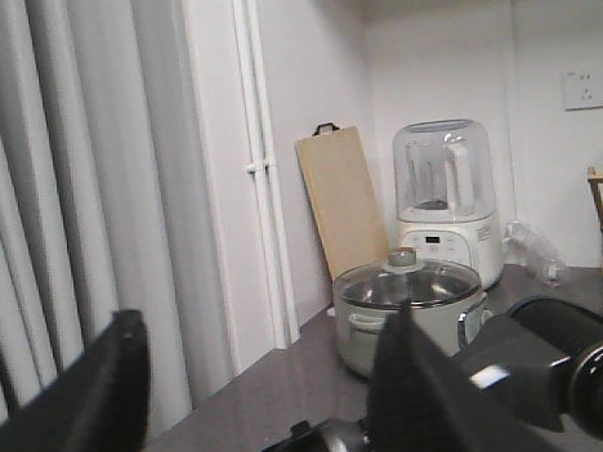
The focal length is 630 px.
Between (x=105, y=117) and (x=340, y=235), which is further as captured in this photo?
(x=340, y=235)

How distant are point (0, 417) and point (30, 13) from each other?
49.1 cm

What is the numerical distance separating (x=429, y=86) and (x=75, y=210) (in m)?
0.969

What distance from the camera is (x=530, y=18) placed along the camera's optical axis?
54.09 inches

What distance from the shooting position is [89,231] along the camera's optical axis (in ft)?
2.725

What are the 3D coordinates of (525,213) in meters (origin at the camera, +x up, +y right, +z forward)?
(0.032, 0.507, 1.482)

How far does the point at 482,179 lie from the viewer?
53.55 inches

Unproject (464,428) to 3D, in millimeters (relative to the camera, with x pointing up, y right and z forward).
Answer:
(-24, 20, 81)

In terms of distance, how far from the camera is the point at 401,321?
0.344 feet

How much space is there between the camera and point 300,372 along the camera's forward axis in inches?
42.87

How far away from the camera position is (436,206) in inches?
53.76

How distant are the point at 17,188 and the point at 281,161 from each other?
0.556 metres

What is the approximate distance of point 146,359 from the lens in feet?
0.325

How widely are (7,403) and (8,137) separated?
1.043 ft

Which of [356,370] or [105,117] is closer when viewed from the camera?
[105,117]

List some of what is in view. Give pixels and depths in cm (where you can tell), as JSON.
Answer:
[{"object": "cutting board", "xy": [340, 202], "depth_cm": 135.5}, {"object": "pot", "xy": [407, 298]}, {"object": "blender", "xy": [446, 195], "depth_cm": 136.1}]

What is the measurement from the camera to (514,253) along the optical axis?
147.6 centimetres

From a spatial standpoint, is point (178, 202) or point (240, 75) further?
point (240, 75)
